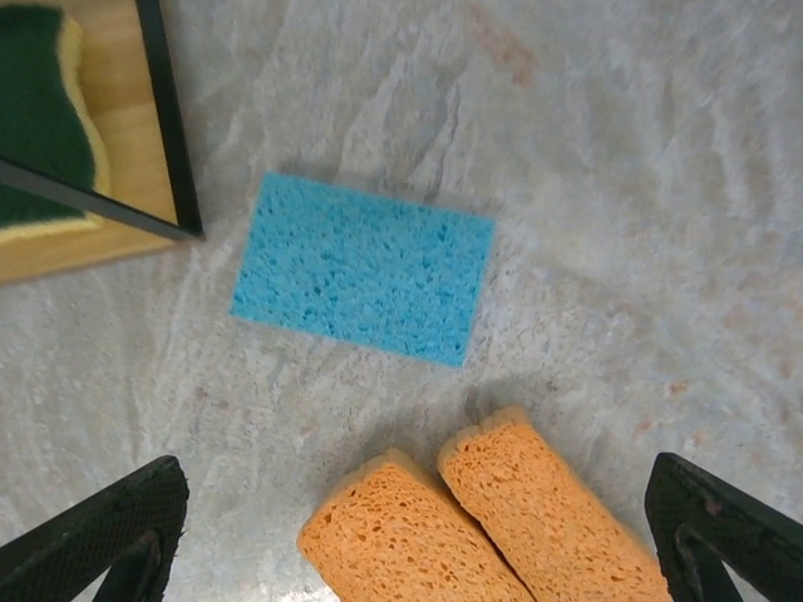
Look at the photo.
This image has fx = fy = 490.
Input: A robot reported the blue sponge at 353,266 as the less distant object compared with the black frame bar at 18,176. Was that report accurate?
[1] yes
[2] no
Output: 2
Input: If they were matching objects, which would take up more pixels in this wrist-camera shot, the black frame bar at 18,176 or the green sponge at 48,132?
[1] the green sponge
[2] the black frame bar
Output: 2
Input: Because of the green sponge at 48,132, which side of the frame is the safe lane, left or right?
[1] left
[2] right
Output: 2
Input: If horizontal pixel positions are counted from the image's right edge, is the black frame bar at 18,176's value smaller or larger than the gripper's?
[1] larger
[2] smaller
Output: 1
Input: To drag the black frame bar at 18,176 toward the middle of the image, which side of it do you hold, right or left?
[1] right
[2] left
Output: 1
Input: Suppose I flip the picture like a mirror. Where does the blue sponge at 353,266 land relative to the green sponge at 48,132: right or left?
[1] right
[2] left
Output: 2
